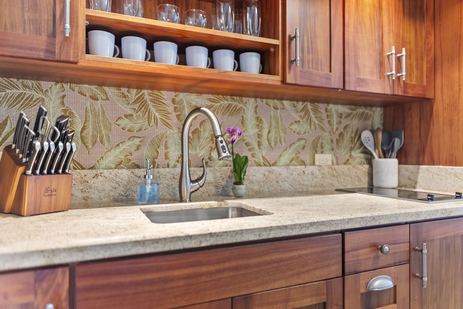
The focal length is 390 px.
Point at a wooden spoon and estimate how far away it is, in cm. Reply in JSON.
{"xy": [378, 142], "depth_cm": 214.0}
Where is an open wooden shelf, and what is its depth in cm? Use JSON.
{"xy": [175, 32], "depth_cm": 146.8}
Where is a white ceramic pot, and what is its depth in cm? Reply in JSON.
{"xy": [385, 172], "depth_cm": 203.3}
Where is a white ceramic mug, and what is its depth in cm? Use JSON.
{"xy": [102, 44], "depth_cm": 137.6}
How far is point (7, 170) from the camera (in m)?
1.283
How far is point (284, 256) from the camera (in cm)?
118.9
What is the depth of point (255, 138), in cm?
191.5
